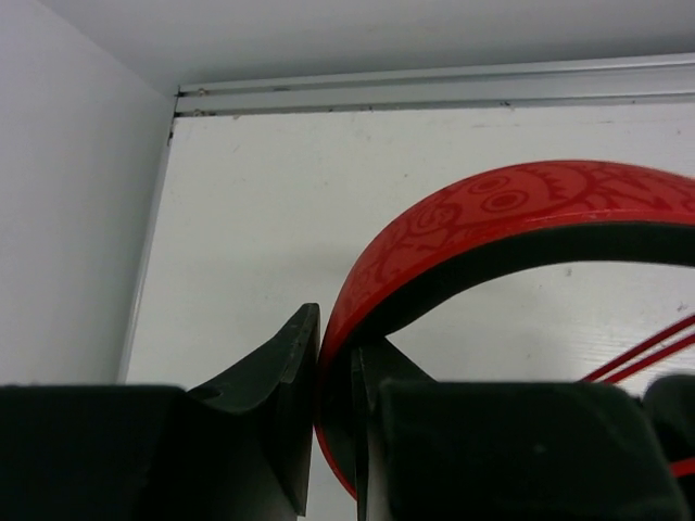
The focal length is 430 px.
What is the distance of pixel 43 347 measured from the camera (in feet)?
1.636

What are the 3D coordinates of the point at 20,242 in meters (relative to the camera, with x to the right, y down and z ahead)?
(-0.364, -0.021, 0.464)

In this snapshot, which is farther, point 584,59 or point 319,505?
point 584,59

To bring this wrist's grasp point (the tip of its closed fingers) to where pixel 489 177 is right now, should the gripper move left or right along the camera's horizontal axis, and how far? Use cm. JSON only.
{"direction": "right", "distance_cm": 4.1}

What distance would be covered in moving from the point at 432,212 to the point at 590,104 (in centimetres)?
38.5

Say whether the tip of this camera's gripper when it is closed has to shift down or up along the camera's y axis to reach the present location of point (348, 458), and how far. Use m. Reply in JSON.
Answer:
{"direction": "down", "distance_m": 0.040}

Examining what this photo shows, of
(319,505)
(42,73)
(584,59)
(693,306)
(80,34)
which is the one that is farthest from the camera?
(80,34)

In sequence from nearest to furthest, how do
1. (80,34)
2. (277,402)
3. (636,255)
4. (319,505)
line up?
(277,402), (636,255), (319,505), (80,34)

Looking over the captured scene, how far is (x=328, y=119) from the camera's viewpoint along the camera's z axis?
1.554ft

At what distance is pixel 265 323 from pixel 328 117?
0.782 ft

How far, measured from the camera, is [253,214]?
48.2 centimetres

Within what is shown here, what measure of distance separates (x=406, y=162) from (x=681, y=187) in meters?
0.358

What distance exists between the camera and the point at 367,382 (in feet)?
0.259

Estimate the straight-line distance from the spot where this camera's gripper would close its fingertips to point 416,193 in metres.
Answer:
0.298

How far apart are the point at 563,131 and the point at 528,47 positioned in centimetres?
10.6

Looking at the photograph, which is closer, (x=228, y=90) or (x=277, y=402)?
(x=277, y=402)

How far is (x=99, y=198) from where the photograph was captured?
0.550 m

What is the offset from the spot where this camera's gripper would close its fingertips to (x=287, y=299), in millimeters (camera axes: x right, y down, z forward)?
(-58, 22, 299)

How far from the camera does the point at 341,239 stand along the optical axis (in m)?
0.442

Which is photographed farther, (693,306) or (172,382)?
(172,382)

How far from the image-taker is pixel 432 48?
0.455 meters

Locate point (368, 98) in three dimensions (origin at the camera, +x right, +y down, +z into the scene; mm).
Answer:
(24, -186, 478)

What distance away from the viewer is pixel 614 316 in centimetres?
35.1

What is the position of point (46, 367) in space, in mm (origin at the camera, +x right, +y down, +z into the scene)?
(-362, 127, 502)

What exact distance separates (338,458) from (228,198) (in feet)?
1.381

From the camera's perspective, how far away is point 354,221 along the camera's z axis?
440 millimetres

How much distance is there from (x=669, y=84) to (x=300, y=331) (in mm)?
448
